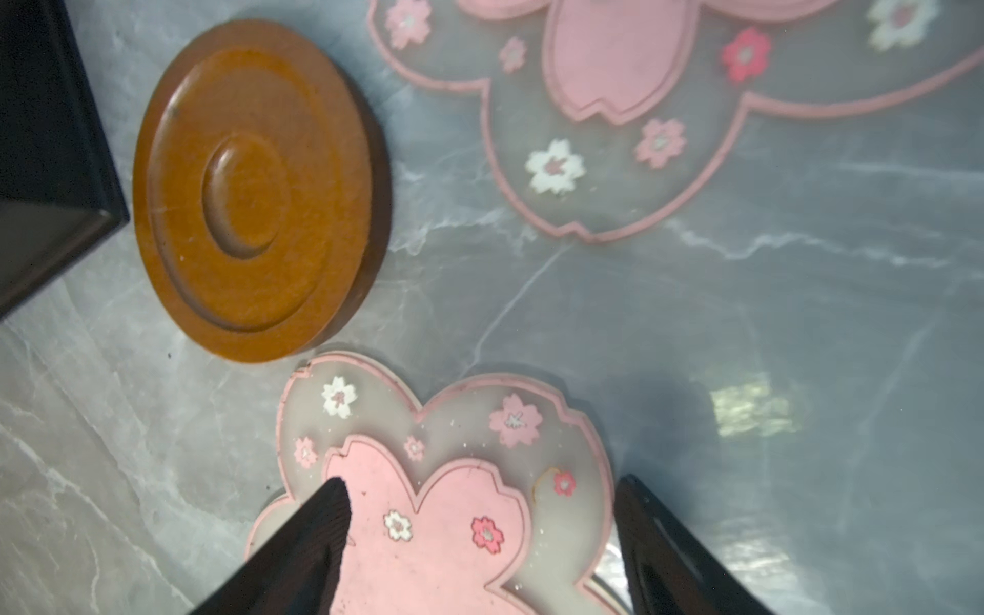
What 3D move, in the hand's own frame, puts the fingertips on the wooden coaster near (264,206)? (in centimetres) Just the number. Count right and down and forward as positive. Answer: (-7.5, -5.9, 6.3)
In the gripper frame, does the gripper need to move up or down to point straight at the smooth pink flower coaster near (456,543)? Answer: down
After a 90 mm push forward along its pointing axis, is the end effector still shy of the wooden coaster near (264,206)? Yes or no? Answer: no
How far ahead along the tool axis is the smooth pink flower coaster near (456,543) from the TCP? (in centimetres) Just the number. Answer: 0.6
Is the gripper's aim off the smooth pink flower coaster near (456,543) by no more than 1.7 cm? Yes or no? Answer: no
